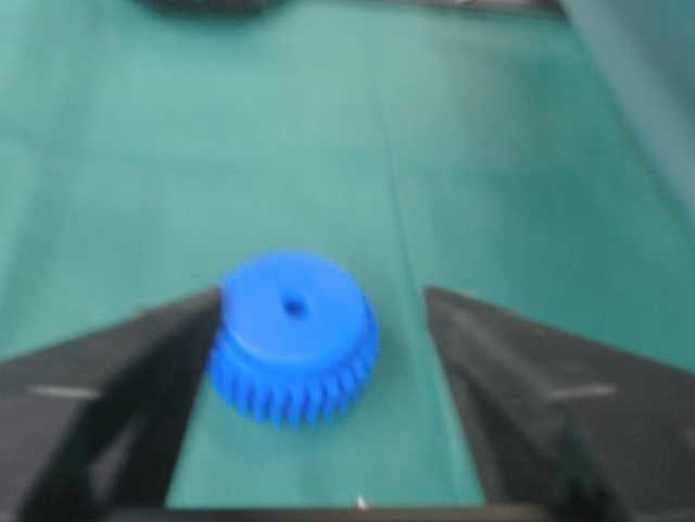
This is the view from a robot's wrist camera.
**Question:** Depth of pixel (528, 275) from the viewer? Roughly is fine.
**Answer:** 435 mm

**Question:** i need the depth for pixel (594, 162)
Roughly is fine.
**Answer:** 519 mm

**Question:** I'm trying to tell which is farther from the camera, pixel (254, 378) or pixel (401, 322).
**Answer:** pixel (401, 322)

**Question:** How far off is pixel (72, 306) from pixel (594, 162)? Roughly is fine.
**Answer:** 372 mm

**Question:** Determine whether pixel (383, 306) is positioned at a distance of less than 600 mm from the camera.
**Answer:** yes

